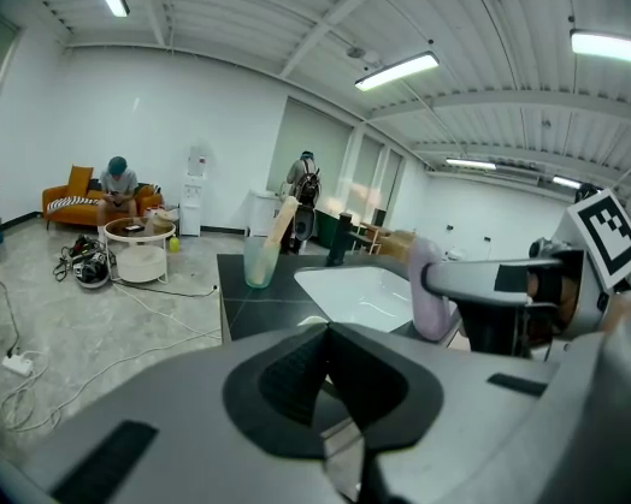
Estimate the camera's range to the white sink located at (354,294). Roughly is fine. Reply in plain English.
The z-distance from the camera to the white sink located at (354,294) is 53 cm.
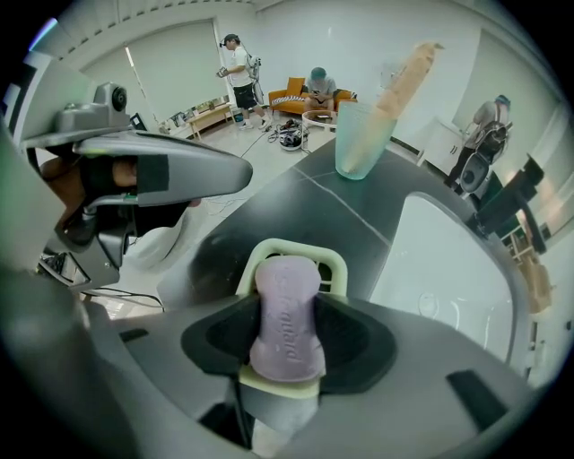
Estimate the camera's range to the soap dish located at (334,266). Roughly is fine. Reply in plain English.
The z-distance from the camera to the soap dish located at (334,266) is 11 cm.
